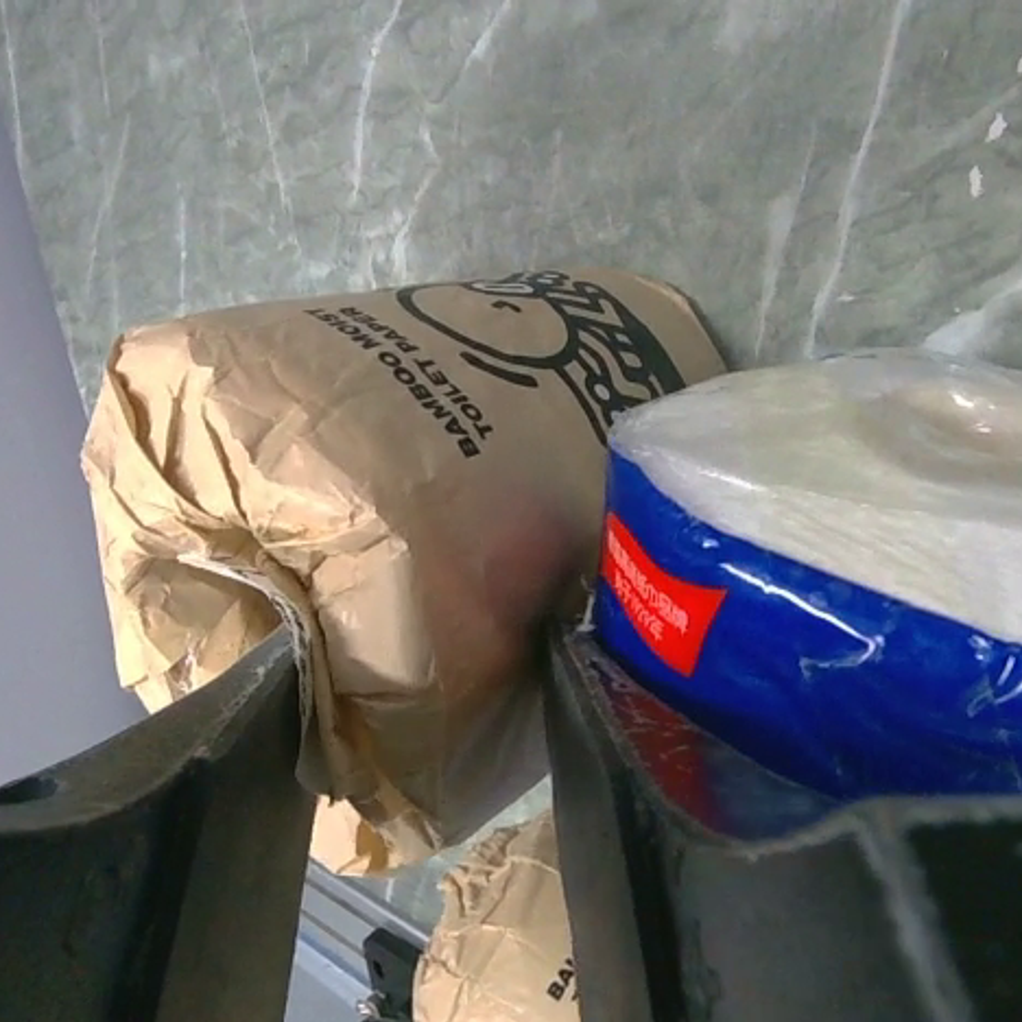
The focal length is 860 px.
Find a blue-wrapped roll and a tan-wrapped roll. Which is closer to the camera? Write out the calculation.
Blue-wrapped roll: at (870, 590), depth ~ 8.9 cm
Tan-wrapped roll: at (346, 459), depth ~ 11.2 cm
Compare the depths: 8.9 < 11.2
Closer: blue-wrapped roll
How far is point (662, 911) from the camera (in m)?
0.06
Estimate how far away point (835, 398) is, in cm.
12.0
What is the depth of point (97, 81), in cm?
32.5
